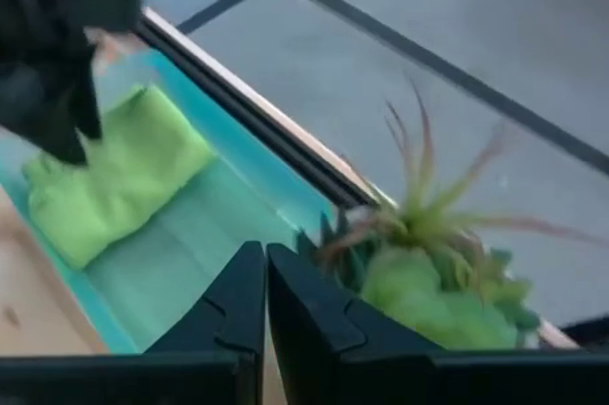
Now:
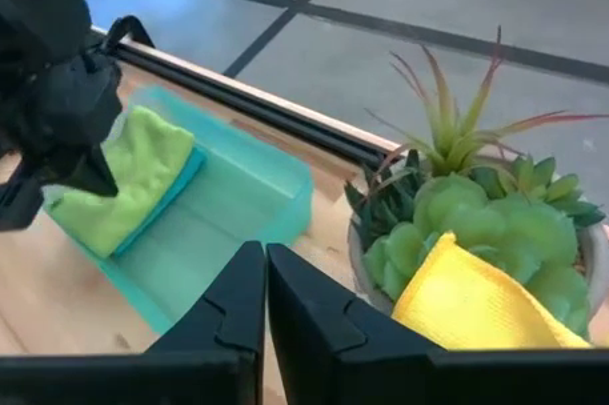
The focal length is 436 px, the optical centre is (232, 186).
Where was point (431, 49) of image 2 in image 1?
[389, 52]
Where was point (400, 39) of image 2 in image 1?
[368, 35]
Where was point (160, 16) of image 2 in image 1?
out of view
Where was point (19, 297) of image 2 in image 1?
out of view
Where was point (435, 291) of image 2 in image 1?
hidden
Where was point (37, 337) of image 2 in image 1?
out of view
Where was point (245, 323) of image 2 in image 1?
on the gripper
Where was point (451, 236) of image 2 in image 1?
hidden
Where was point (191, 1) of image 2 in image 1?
out of view
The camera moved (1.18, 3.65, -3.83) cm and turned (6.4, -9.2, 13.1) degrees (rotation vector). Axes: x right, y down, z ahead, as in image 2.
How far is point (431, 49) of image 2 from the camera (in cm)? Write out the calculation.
Match in image 1: (389, 52)
Lens distortion: small
Without the rotation = (389, 52) rotated by (-6.4, 9.2, -13.1) degrees = (435, 55)
Shift in y = 55 - 49 = 6 px, too small to triangulate
Depth ≈ 166.5 cm
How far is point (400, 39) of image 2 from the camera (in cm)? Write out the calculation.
Match in image 1: (368, 35)
Lens distortion: small
Without the rotation = (368, 35) rotated by (-6.4, 9.2, -13.1) degrees = (408, 45)
Shift in x = 408 - 400 = 8 px, too small to triangulate
Depth ≈ 173.8 cm
